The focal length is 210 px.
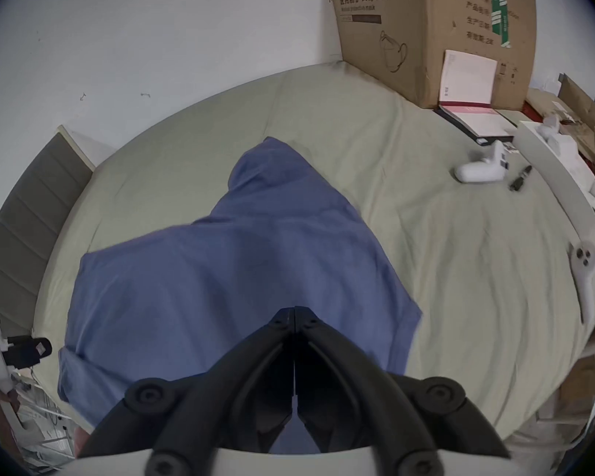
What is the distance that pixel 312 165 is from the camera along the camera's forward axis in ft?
1.055

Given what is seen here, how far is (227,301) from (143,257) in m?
0.167

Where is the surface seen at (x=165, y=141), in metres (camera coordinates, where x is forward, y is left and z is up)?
(0.560, 0.447, 0.323)

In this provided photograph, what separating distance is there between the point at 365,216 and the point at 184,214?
0.294 m

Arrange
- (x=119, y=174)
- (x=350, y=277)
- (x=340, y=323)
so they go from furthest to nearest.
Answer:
(x=119, y=174) > (x=350, y=277) > (x=340, y=323)

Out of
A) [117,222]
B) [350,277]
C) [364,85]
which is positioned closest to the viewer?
[350,277]

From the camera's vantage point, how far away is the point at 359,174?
0.959 ft

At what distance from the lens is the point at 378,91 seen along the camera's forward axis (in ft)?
1.474

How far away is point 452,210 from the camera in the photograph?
0.231 metres

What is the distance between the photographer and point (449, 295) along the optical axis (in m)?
0.182

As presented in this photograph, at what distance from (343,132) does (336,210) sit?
20.2 cm

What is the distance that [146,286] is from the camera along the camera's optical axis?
0.234 metres

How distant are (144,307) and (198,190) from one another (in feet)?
0.754

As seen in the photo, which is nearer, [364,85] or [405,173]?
[405,173]

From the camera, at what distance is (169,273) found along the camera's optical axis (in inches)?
9.47

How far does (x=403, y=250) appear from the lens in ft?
0.725

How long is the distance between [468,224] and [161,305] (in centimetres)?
40.9

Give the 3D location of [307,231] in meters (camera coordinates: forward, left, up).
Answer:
(0.242, -0.011, 0.007)

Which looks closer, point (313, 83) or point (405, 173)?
point (405, 173)

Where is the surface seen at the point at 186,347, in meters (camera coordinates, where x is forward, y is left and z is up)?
(0.186, 0.119, -0.121)

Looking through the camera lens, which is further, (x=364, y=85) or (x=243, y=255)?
(x=364, y=85)

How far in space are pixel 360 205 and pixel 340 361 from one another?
0.748 feet

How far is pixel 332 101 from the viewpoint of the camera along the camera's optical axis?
442 millimetres
